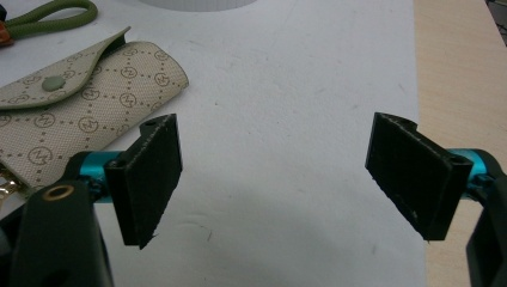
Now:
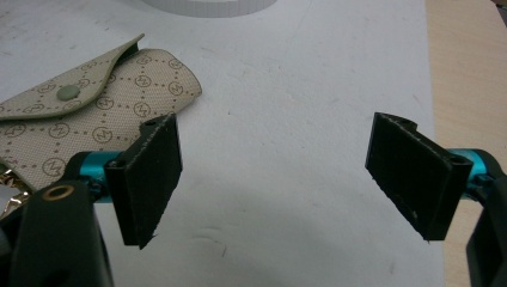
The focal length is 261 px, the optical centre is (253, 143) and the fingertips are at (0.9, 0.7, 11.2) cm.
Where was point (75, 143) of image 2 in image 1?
[61, 132]
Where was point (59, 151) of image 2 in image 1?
[44, 140]
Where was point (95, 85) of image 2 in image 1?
[80, 76]
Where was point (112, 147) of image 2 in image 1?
[100, 137]
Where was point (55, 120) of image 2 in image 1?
[41, 110]
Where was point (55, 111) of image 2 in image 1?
[40, 101]
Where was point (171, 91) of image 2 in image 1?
[157, 82]
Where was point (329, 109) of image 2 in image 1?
[315, 98]
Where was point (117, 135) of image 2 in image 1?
[103, 125]
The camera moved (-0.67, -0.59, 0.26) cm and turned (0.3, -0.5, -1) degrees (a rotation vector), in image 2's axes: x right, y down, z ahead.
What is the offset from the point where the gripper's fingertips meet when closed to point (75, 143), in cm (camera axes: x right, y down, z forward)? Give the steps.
Same point in image 1: (61, 132)
Lens distortion: small
Without the rotation = (61, 132) rotated by (-0.3, 0.5, 1) degrees = (65, 130)
Shift in y = 130 - 143 = -13 px
Pixels from centre = 130 - 143 = -13 px
Depth = (focal length * move down - pixels from centre * move ahead) / shift = (261 * (-0.59) - (-13) * 0.26) / (-13) = (-153.99 - (-3.38)) / (-13) = -150.61 / (-13) = 11.6 cm
Right of the camera = (x - centre x) * depth / focal length = (75 - 253) * 11.6 / 261 = -7.9 cm
Down from the camera = (y - centre y) * depth / focal length = (143 - 143) * 11.6 / 261 = 0.0 cm
Offset = (right, down, depth) - fingertips = (-7.9, 0.0, 11.6) - (0.9, 0.7, 11.2) = (-8.8, -0.7, 0.4) cm
Between the fingers? no
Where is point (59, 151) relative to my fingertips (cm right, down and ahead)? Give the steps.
Same point in image 1: (44, 140)
Lens distortion: small
Without the rotation = (44, 140) rotated by (-0.3, 0.5, 1) degrees = (48, 138)
Shift in y = 138 - 151 = -13 px
Pixels from centre = 138 - 143 = -5 px
Depth = (focal length * move down - pixels from centre * move ahead) / shift = (261 * (-0.59) - (-5) * 0.26) / (-13) = (-153.99 - (-1.3)) / (-13) = -152.69 / (-13) = 11.7 cm
Right of the camera = (x - centre x) * depth / focal length = (59 - 253) * 11.7 / 261 = -8.7 cm
Down from the camera = (y - centre y) * depth / focal length = (151 - 143) * 11.7 / 261 = 0.4 cm
Offset = (right, down, depth) - fingertips = (-8.7, 0.4, 11.7) - (0.9, 0.7, 11.2) = (-9.6, -0.3, 0.5) cm
Between the fingers? no
